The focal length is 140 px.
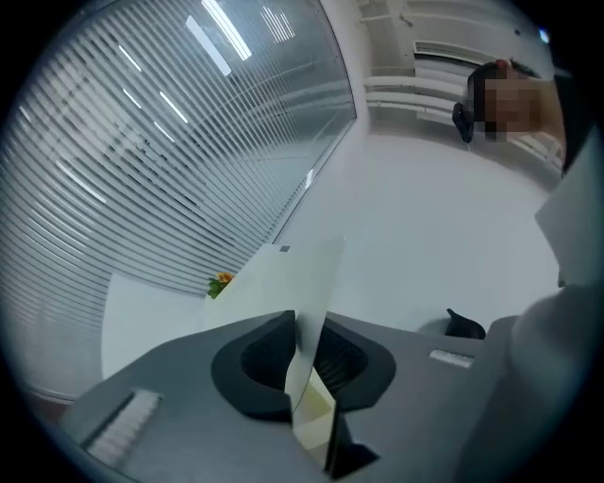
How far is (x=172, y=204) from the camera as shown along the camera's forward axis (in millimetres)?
313

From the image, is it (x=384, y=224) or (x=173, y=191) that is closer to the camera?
(x=173, y=191)

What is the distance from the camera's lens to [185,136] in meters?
0.27

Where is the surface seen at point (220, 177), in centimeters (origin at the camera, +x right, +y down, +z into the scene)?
(-26.5, -20.5, 40.6)

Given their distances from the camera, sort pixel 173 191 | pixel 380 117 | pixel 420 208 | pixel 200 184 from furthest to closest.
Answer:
pixel 380 117
pixel 420 208
pixel 200 184
pixel 173 191

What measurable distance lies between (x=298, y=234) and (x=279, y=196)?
9.53 inches

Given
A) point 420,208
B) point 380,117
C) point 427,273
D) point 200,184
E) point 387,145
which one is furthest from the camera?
point 380,117

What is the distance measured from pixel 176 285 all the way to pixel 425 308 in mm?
1058

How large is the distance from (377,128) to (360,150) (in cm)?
48.7

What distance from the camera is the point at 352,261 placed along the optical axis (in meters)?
0.78

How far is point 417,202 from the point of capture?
0.76 m

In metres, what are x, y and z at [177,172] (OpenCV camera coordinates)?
(-0.340, -0.188, 0.295)

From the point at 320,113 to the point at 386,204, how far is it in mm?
690

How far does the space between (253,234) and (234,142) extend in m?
0.37

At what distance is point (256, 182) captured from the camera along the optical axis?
52.8cm

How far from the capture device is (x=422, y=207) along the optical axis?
0.74 metres

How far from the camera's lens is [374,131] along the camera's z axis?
1202 mm

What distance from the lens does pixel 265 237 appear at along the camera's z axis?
68.3 centimetres

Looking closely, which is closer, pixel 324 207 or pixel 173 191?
pixel 173 191

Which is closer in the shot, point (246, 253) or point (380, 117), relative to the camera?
point (246, 253)

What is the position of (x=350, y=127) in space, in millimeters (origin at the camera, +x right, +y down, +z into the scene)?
(384, -889, 917)

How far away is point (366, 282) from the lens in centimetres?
70.2

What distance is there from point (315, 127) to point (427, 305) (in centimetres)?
111.1
